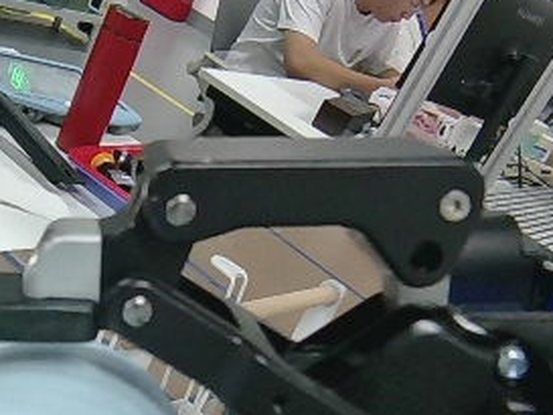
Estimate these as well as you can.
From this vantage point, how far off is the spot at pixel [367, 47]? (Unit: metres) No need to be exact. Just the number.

2.9

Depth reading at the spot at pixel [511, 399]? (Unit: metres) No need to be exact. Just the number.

0.2

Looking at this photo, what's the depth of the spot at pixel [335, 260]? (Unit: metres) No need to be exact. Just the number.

1.3

